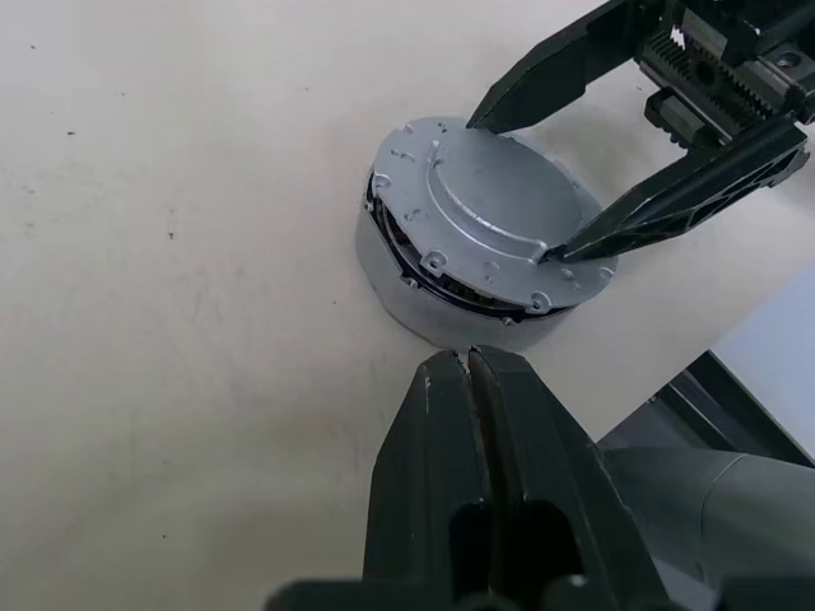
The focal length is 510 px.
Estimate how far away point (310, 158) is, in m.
0.210
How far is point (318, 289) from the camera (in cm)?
18.1
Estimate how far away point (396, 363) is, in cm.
17.4
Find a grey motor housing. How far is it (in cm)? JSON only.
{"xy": [465, 209], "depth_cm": 16.0}
